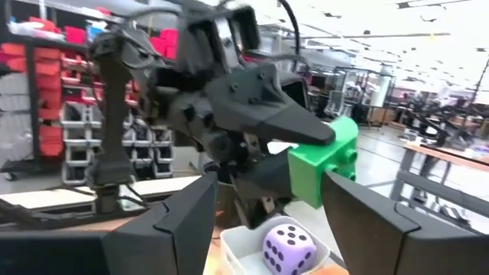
The remaining forward travel before the fingers are even with the purple dice at x=289, y=246 is 28.0 cm.
The vertical component of the purple dice at x=289, y=246's offset from the gripper axis, in the wrist image, is 31.0 cm down.
Compared with the jaws, the purple dice at x=289, y=246 is off to the right.
